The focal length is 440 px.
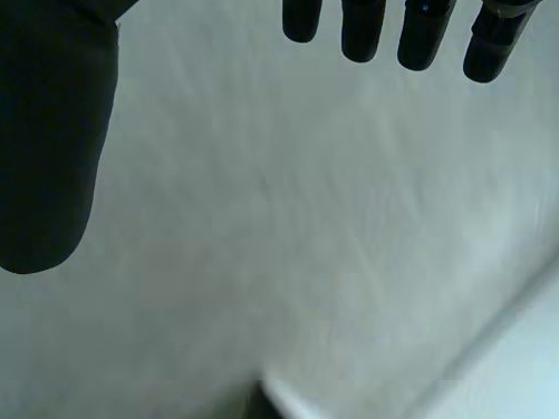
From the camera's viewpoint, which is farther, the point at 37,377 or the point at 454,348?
the point at 454,348

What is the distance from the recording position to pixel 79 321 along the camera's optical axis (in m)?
0.73

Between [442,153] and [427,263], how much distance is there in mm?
382

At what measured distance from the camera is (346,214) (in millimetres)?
1000

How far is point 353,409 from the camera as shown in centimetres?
152.7

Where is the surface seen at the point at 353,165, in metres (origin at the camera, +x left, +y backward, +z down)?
(-0.156, -0.938, -0.093)

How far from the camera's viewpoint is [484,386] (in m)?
1.78

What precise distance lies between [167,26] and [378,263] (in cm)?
81.3

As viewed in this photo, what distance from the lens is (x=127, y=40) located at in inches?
22.70

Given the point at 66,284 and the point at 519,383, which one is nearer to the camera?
the point at 66,284

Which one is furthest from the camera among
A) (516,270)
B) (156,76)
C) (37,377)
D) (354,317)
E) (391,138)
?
(516,270)

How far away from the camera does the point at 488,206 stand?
1.38 meters

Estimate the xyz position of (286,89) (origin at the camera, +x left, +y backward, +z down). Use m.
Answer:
(-0.011, -0.753, -0.204)

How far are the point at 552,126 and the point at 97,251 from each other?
1.39m

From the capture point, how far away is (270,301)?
0.99 meters

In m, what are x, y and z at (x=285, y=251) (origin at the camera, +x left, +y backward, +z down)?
(-0.012, -0.943, 0.090)

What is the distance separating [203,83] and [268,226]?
1.068 feet

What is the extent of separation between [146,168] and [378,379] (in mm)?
1216

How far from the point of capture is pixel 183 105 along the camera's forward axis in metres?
0.66

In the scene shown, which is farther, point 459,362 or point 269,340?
point 459,362

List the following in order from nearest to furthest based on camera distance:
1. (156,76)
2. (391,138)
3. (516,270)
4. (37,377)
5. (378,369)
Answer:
(156,76) < (37,377) < (391,138) < (378,369) < (516,270)

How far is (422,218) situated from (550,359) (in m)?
1.07

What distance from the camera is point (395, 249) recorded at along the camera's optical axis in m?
1.19
